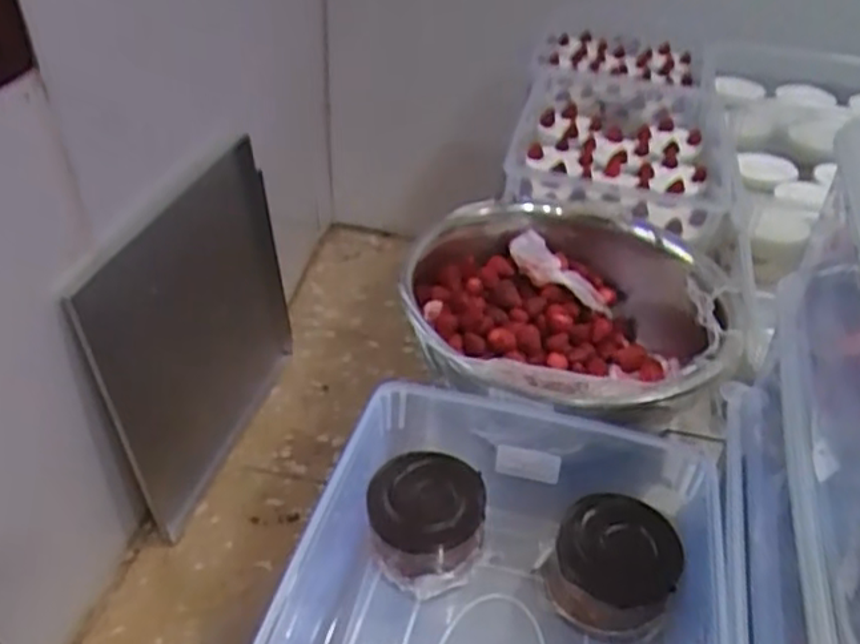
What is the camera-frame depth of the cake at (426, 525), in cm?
66.1
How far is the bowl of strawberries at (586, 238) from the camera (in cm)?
81.6
